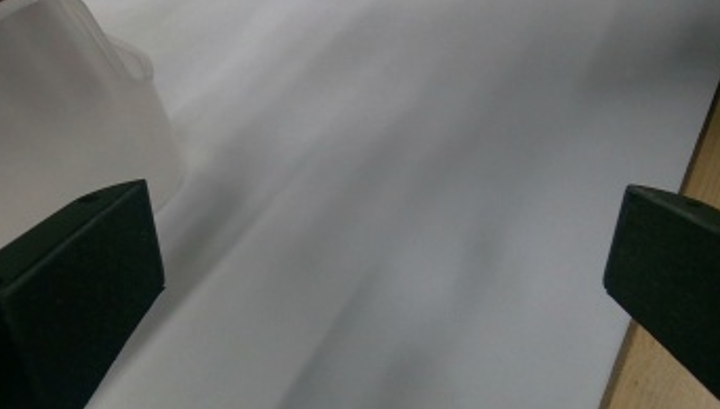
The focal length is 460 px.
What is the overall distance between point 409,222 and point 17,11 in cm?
12.9

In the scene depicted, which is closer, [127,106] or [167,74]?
[127,106]

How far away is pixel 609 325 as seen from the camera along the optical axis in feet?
0.46

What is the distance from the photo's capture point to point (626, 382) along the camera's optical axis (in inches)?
5.08

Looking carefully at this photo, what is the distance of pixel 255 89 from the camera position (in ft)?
0.74

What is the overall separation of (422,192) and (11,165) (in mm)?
132

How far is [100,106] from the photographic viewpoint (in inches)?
5.43

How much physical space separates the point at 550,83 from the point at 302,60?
0.12m

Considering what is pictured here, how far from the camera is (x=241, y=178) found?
0.19m

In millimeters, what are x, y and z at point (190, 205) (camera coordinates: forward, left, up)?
(184, 69, 0)

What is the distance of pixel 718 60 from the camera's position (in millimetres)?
206

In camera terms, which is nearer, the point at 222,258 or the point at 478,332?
the point at 478,332

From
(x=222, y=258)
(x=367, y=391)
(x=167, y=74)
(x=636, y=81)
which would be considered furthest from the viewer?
(x=167, y=74)

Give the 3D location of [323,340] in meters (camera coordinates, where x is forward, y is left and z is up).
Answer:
(0.146, 0.012, -0.043)

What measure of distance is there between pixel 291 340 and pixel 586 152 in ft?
0.44

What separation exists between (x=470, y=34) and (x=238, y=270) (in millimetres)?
166

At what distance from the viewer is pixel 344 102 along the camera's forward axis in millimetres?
213

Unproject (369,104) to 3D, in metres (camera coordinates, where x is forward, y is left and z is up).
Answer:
(0.211, -0.004, 0.046)

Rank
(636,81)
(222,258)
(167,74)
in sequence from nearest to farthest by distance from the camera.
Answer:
(222,258), (636,81), (167,74)

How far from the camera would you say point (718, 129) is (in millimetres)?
182

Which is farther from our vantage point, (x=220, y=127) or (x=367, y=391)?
(x=220, y=127)

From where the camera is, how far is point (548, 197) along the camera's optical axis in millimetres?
171

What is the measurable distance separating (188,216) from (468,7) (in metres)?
0.18
